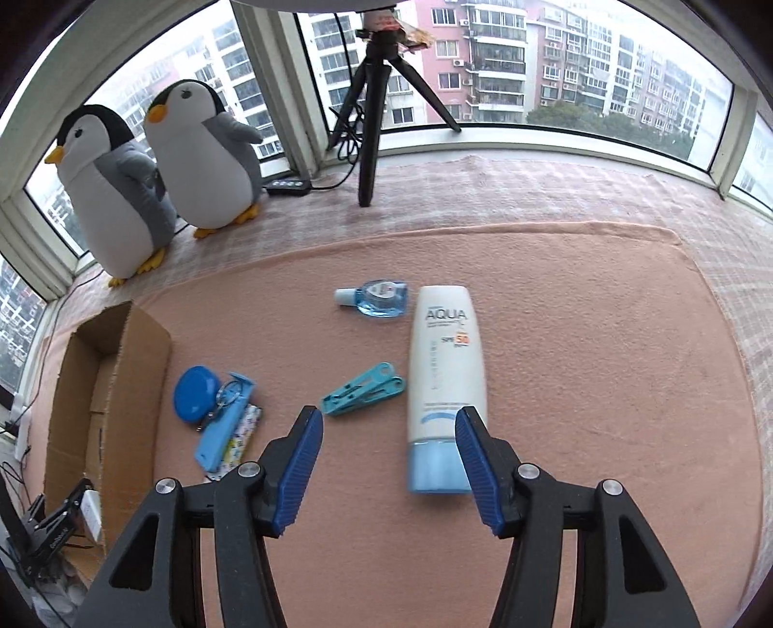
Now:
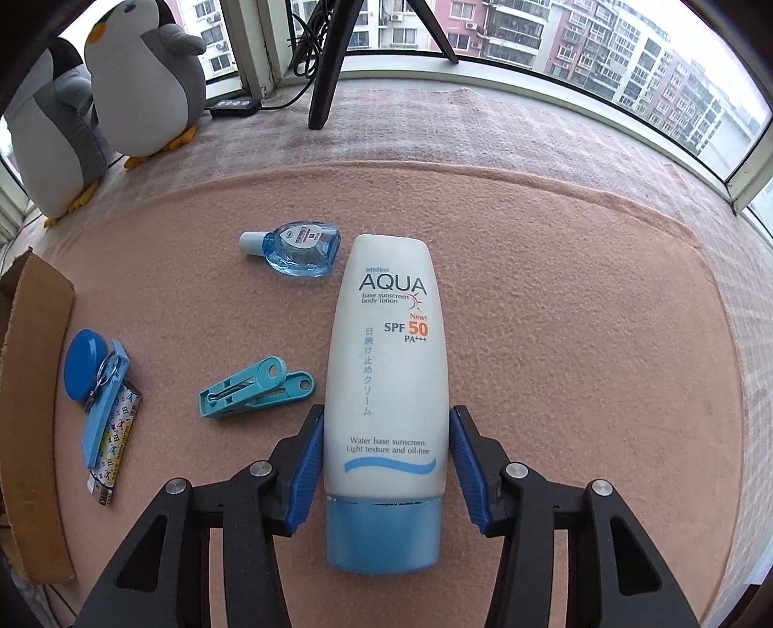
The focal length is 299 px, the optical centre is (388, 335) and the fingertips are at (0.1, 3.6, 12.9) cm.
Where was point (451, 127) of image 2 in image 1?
[466, 193]
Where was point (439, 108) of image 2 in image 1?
[455, 177]
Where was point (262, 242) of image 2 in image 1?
[353, 295]
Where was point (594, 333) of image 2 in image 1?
[588, 328]
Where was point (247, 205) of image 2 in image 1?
[330, 270]
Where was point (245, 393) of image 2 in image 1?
[363, 389]
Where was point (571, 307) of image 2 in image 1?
[568, 314]
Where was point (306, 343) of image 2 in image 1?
[395, 359]
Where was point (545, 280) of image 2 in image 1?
[547, 299]
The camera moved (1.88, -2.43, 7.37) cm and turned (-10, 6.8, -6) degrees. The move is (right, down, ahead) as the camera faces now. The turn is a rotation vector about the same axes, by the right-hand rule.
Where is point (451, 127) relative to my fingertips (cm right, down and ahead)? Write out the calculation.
In image 1: (466, 193)
Lens distortion: too large to triangulate
Estimated depth: about 20.4 cm
Right of the camera: about 5.4 cm
Down from the camera: about -17.6 cm
From the fingertips = (right, down, depth) - fingertips = (5.4, -17.6, 20.4) - (0.1, 3.6, 12.9) = (5.3, -21.2, 7.5) cm
Between the fingers? no
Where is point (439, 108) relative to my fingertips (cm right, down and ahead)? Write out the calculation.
In image 1: (455, 177)
Lens distortion: too large to triangulate
Estimated depth: about 21.6 cm
Right of the camera: about 4.8 cm
Down from the camera: about -21.1 cm
From the fingertips = (right, down, depth) - fingertips = (4.8, -21.1, 21.6) - (0.1, 3.6, 12.9) = (4.7, -24.7, 8.7) cm
Between the fingers? no
